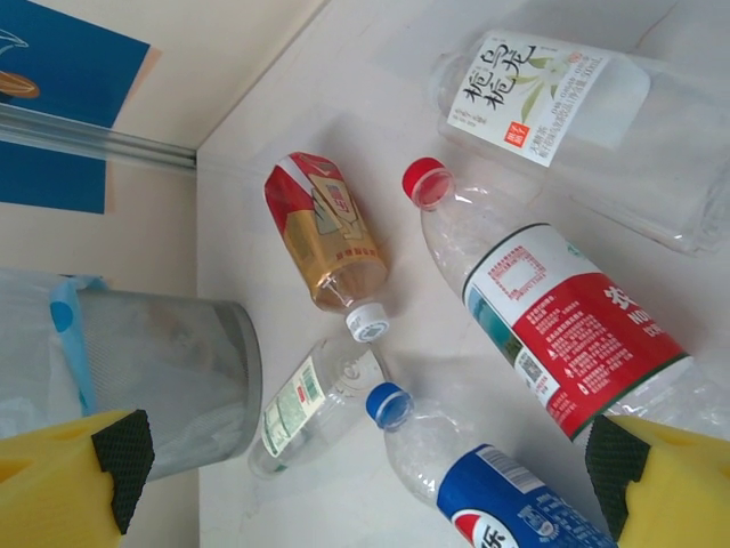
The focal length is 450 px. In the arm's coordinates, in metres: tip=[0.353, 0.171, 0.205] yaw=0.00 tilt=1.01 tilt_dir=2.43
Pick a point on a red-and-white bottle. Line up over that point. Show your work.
Red-and-white bottle: at (586, 348)
Spot straight below the gripper: (628, 385)
Error right in the image ≈ -0.016 m
Error up in the image ≈ 0.014 m
Image right, in the arm's axes = (cos(yaw), sin(yaw)) = (cos(0.00), sin(0.00)) = (1.000, 0.000)
Image up, in the arm's axes = (-sin(yaw), cos(yaw)) = (0.000, 1.000)
Move = error right * image right + error up * image up = -0.016 * (1.000, 0.000) + 0.014 * (0.000, 1.000) = (-0.016, 0.014) m
New position = tip + move = (0.353, 0.171) + (-0.016, 0.014) = (0.337, 0.185) m
Length of the move = sqrt((-0.016)^2 + 0.014^2) = 0.021 m
Lined up to begin with (within 0.02 m)? 0.021 >= 0.02, so no
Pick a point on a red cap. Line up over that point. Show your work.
Red cap: at (422, 166)
Spot straight below the gripper: (628, 385)
Error right in the image ≈ -0.124 m
Error up in the image ≈ 0.130 m
Image right, in the arm's axes = (cos(yaw), sin(yaw)) = (cos(0.00), sin(0.00)) = (1.000, 0.000)
Image up, in the arm's axes = (-sin(yaw), cos(yaw)) = (0.000, 1.000)
Move = error right * image right + error up * image up = -0.124 * (1.000, 0.000) + 0.130 * (0.000, 1.000) = (-0.124, 0.130) m
New position = tip + move = (0.353, 0.171) + (-0.124, 0.130) = (0.229, 0.301) m
Length of the move = sqrt((-0.124)^2 + 0.130^2) = 0.180 m
Lined up to begin with (within 0.02 m)? 0.180 >= 0.02, so no
